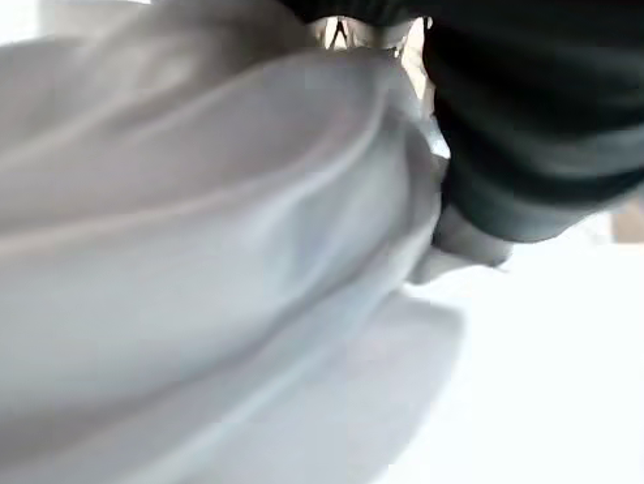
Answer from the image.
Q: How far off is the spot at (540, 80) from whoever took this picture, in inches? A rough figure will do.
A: Somewhere near 3 in.
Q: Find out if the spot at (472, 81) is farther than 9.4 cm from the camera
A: No.
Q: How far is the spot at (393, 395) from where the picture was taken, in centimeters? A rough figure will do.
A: Roughly 10 cm from the viewpoint.
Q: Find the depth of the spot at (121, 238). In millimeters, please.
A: Roughly 72 mm from the viewpoint.
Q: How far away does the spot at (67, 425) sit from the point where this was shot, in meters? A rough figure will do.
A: Roughly 0.07 m.
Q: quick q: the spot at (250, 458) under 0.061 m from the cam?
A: No.
